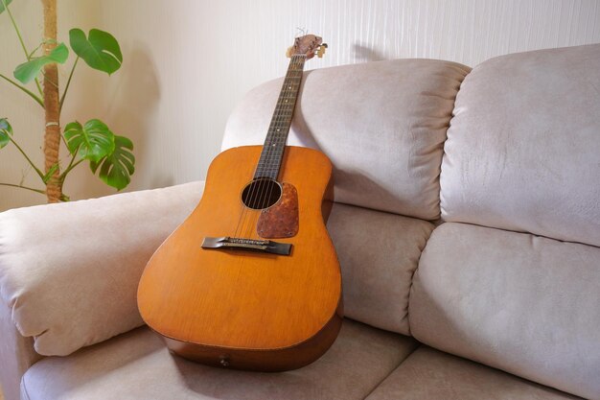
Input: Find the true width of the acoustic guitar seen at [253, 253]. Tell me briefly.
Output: The acoustic guitar seen at [253, 253]: about 0.44 m.
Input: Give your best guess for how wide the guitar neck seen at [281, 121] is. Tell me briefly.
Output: 0.06 m, roughly.
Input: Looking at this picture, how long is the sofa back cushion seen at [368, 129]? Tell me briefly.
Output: It comes to about 0.65 m.
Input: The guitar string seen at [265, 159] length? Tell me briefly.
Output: That's around 0.56 m.
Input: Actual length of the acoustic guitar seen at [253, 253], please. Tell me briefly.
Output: It's 0.88 m long.
